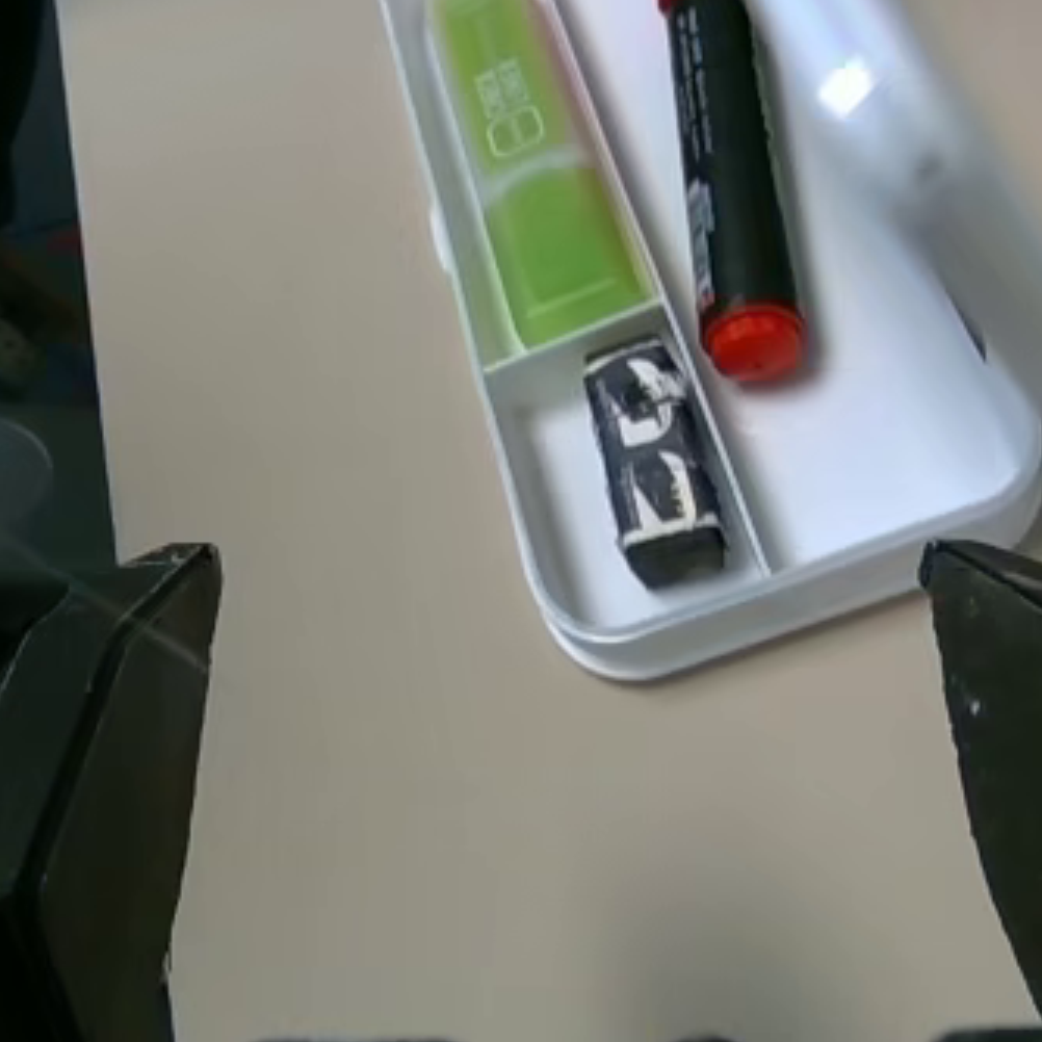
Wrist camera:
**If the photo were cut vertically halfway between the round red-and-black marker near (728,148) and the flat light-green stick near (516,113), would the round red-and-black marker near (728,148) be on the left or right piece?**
Right.

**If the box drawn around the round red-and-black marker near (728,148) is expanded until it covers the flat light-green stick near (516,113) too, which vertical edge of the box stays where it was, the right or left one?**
Right.

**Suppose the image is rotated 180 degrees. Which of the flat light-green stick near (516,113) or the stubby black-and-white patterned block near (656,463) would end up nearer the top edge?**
The stubby black-and-white patterned block.

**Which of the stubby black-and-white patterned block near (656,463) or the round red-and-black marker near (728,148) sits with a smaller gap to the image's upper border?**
The round red-and-black marker.

